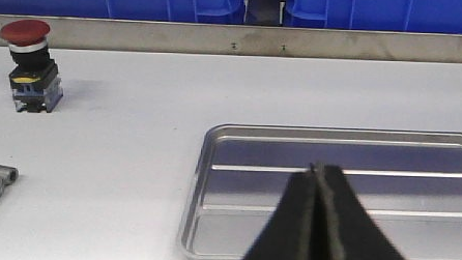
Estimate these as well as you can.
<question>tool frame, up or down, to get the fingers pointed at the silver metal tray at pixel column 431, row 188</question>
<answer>Move the gripper down.</answer>
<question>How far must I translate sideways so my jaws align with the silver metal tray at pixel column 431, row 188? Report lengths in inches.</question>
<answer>Probably 4 inches to the right.</answer>
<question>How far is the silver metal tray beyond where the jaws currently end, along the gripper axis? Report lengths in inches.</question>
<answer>9 inches in the pointing direction.</answer>
